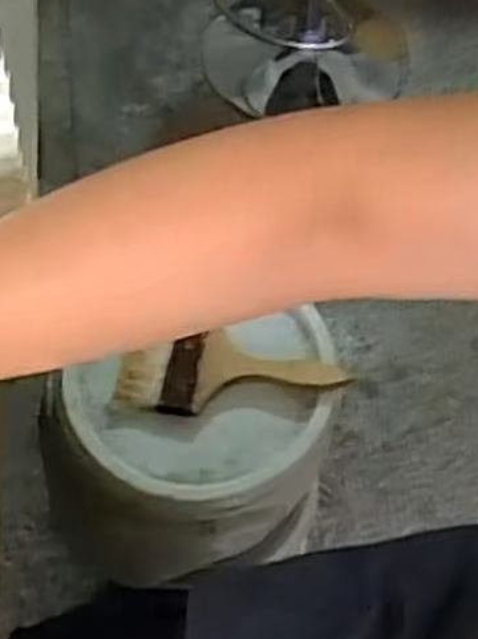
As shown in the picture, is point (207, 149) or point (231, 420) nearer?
point (207, 149)

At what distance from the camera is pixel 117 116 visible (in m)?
1.663

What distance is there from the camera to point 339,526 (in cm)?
128.5

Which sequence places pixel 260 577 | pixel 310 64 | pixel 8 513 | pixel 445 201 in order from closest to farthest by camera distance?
pixel 445 201 < pixel 260 577 < pixel 8 513 < pixel 310 64

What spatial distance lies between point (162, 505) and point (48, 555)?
0.517 m

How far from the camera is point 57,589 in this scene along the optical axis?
1224 millimetres

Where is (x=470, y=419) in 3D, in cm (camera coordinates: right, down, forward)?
(33.9, 14.5, 136.4)

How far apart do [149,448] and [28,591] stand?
505 mm

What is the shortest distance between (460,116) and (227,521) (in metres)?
0.557

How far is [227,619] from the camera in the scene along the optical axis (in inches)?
20.08

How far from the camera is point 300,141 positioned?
13.84 inches

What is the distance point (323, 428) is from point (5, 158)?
1.469 ft

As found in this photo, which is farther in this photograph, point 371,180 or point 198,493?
point 198,493

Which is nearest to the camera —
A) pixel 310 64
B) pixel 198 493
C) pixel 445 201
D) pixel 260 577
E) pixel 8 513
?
pixel 445 201

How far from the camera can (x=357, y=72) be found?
5.608 ft

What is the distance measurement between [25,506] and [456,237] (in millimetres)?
1057

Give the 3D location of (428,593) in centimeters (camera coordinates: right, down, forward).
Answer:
(10.3, 14.7, 51.7)

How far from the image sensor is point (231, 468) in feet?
2.676

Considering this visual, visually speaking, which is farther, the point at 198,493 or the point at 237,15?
the point at 237,15

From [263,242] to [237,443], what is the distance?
49.7 cm

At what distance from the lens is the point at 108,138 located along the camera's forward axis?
5.373ft

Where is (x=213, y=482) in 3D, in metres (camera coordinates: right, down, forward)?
(-0.021, 0.136, 0.807)

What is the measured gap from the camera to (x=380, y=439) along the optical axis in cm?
134.9
